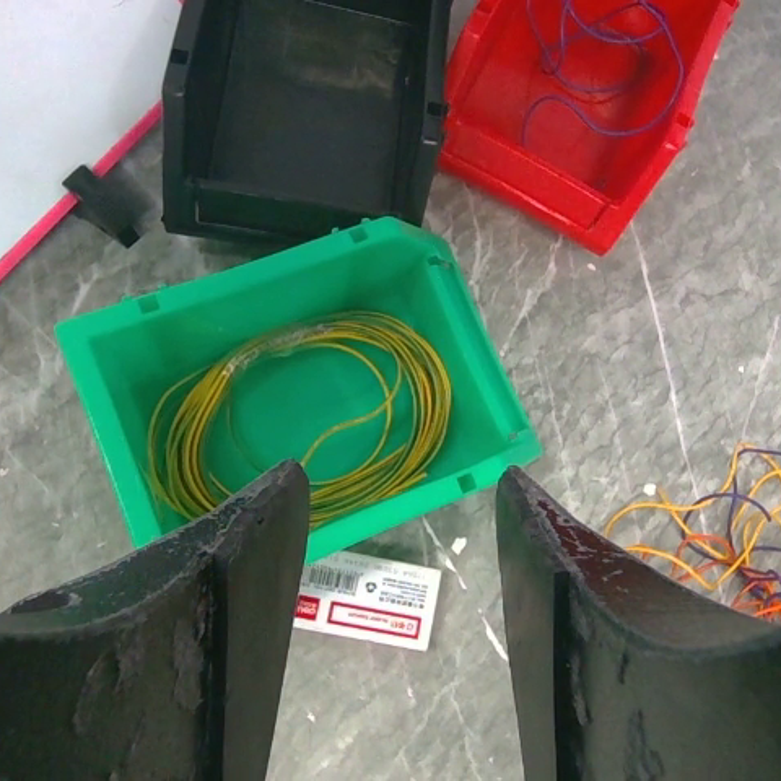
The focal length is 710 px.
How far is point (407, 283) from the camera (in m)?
0.353
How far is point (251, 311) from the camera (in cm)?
30.6
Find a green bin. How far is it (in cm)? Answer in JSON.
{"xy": [108, 383], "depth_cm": 26.4}
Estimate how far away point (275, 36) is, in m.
0.397
